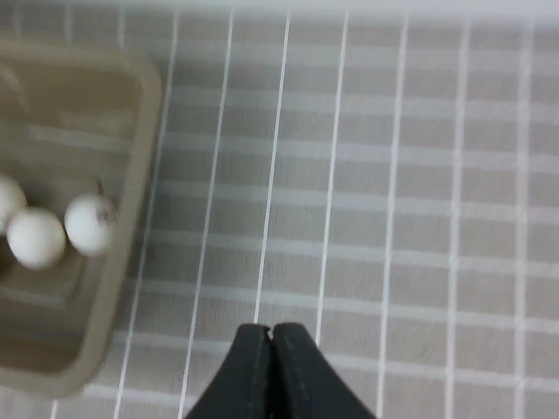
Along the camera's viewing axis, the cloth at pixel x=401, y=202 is 47cm out.
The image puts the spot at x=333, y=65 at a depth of 50cm.
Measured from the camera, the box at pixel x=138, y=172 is 38cm away.
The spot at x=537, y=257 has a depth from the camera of 45cm.
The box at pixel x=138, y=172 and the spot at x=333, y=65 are 21cm apart.
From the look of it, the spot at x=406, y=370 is 43cm from the camera.
